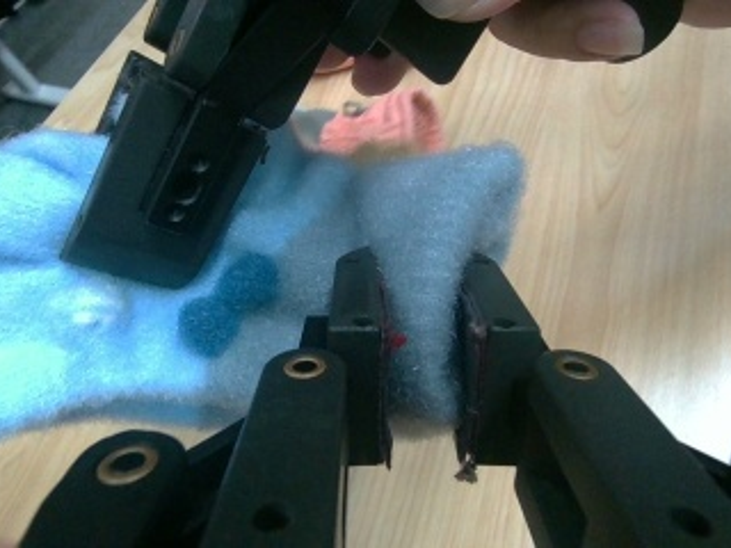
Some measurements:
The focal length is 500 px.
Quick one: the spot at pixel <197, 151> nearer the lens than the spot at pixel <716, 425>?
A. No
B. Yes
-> B.
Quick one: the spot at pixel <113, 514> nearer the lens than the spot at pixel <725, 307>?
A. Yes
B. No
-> A.
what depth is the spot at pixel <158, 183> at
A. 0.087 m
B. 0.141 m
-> A.
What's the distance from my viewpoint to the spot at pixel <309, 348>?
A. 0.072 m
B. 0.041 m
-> A.
